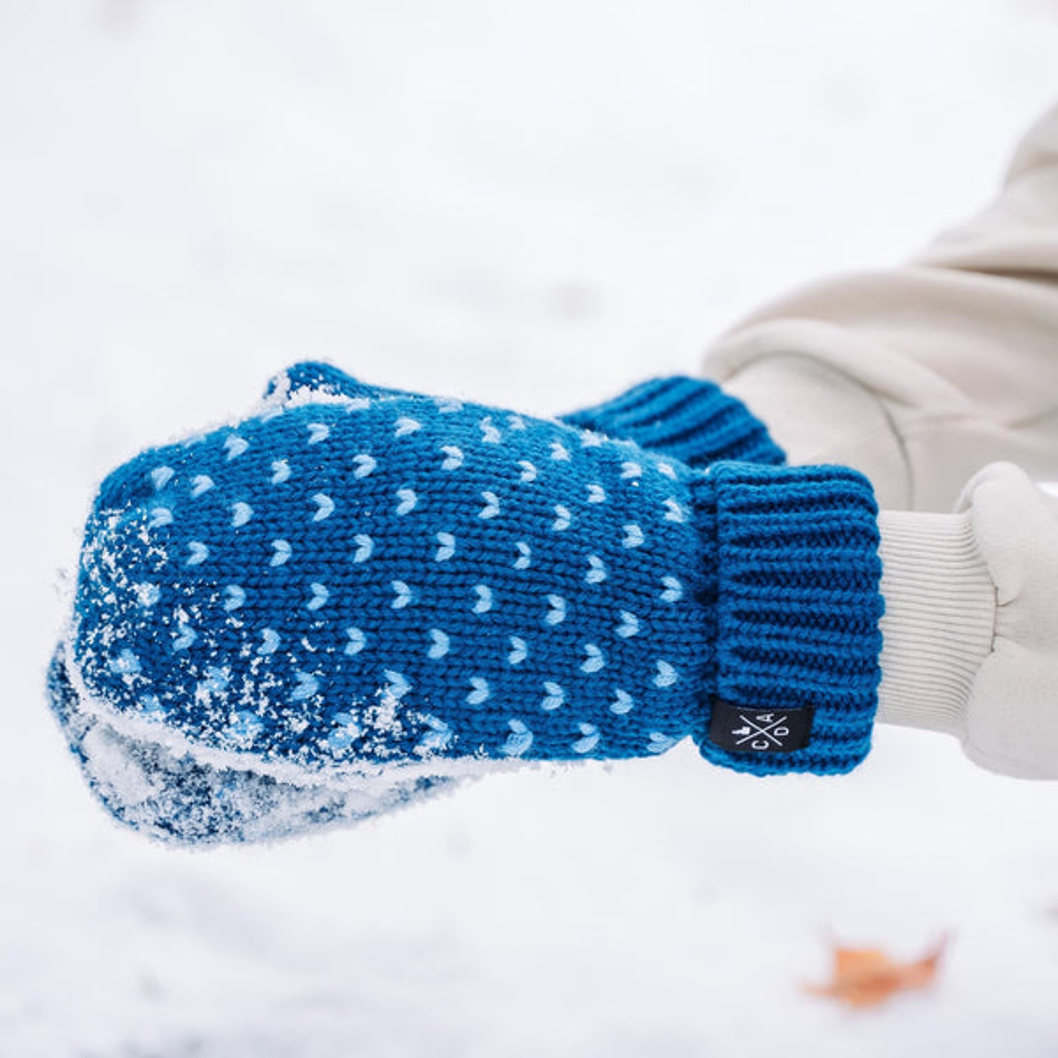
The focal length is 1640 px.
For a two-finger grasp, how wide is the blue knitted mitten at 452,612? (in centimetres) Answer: 11.0 centimetres
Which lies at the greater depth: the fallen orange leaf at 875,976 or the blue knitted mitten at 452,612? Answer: The fallen orange leaf
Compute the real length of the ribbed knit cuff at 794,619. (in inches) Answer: 3.6 inches
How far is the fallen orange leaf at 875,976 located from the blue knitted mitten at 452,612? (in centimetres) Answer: 28.8 centimetres
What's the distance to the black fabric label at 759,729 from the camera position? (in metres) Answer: 0.496 metres
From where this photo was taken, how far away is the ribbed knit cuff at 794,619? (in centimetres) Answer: 49.0 centimetres
